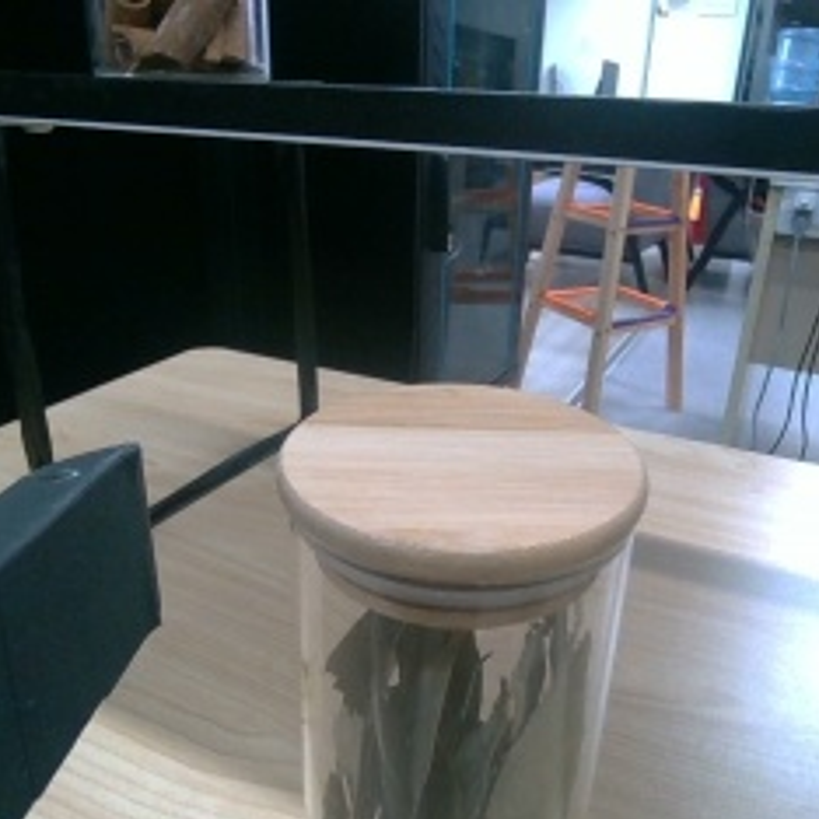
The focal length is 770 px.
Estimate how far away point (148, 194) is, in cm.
140.2
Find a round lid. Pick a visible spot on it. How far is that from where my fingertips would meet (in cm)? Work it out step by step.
Where the fingertips would meet: pixel (515, 466), depth: about 11.2 cm
Round lid: pixel (463, 484), depth: about 12.1 cm
Ahead = object depth - fingertip depth = 12.1 - 11.2 = 0.9 cm
Right of the fingertips: about -0.7 cm
Down from the fingertips: about 0.3 cm
Distance = sqrt(ahead^2 + right^2 + down^2) = sqrt(0.9^2 + (-0.7)^2 + 0.3^2) = 1.2 cm
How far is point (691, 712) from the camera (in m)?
0.272
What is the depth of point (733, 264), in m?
3.403
